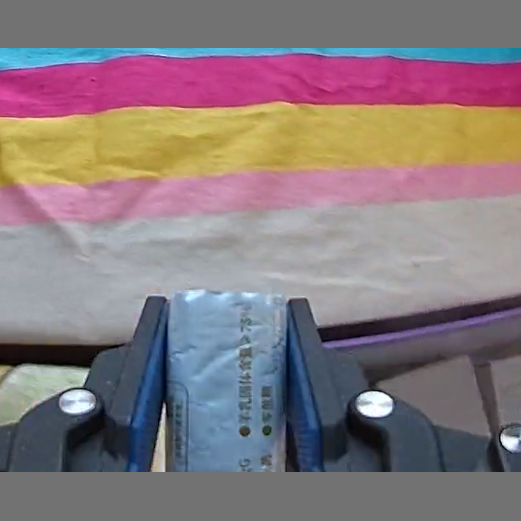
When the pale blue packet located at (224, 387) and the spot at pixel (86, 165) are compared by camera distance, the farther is the spot at pixel (86, 165).
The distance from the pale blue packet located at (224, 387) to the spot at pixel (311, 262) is 129 mm.
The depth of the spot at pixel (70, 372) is 189 mm.
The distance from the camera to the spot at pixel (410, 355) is 262 mm.
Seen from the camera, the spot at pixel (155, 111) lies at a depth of 246 mm.
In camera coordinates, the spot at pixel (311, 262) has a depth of 223 mm.
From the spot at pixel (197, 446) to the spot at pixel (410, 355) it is 192 mm.
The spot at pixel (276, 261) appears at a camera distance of 221 mm.
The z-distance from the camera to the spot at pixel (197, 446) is 98 mm.
